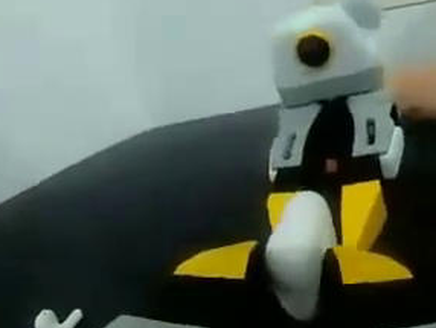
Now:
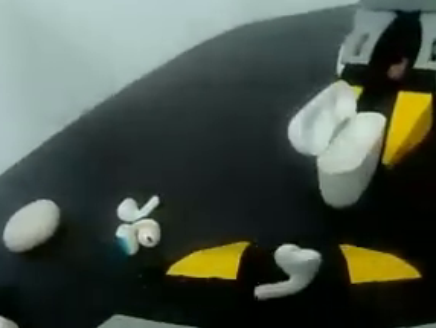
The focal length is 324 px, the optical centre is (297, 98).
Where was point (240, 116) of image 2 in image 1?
[165, 218]
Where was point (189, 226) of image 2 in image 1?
out of view
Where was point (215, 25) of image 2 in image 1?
[131, 125]
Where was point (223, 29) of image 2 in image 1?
[138, 130]
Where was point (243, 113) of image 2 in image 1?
[168, 215]
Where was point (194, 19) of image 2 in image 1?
[110, 117]
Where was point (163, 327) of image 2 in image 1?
on the gripper
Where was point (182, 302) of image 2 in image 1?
on the gripper
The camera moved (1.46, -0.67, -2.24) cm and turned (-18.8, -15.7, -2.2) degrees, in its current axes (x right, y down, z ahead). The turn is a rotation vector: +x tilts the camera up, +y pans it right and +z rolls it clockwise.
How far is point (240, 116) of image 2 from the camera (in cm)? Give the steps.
Match in image 1: (165, 218)
Lens distortion: too large to triangulate
Depth ≈ 30.4 cm
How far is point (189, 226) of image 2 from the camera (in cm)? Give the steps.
Match in image 1: out of view, so can't triangulate
Depth ≈ 17.8 cm
